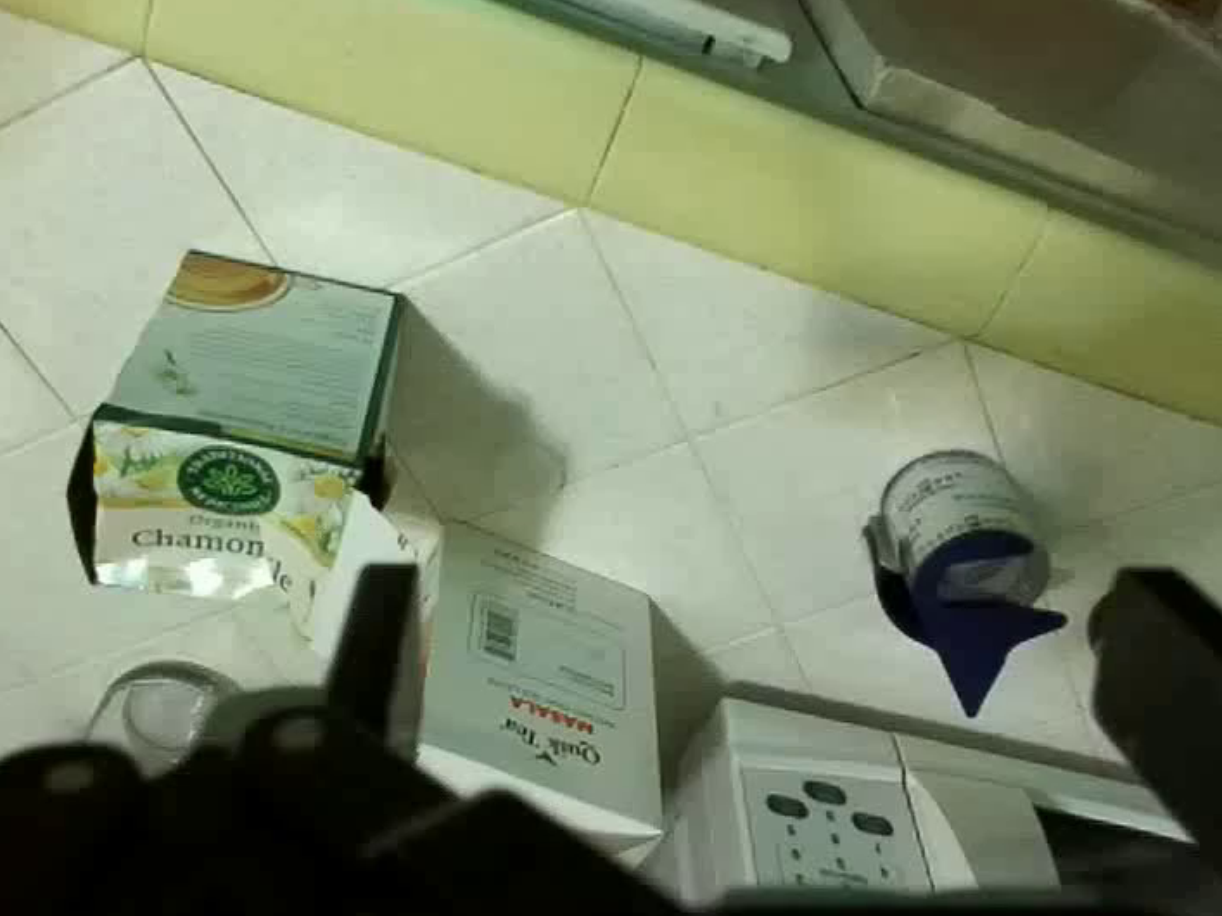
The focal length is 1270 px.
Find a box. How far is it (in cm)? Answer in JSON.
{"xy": [227, 450], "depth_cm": 37.1}
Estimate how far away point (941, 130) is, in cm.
44.8
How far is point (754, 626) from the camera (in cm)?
55.7
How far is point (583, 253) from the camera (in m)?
0.452
